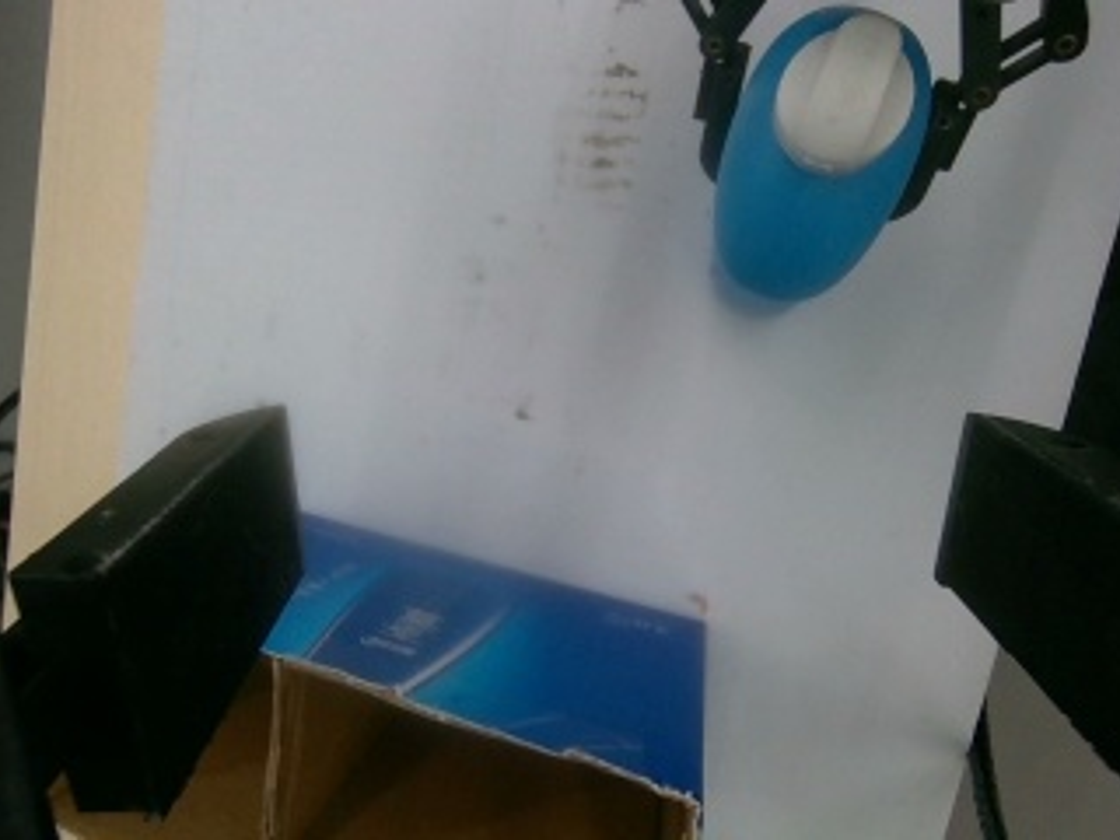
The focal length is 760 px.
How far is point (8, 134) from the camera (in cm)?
118.3
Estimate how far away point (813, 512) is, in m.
0.381
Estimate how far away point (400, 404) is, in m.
0.420
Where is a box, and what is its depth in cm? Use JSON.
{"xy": [488, 691], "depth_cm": 27.8}
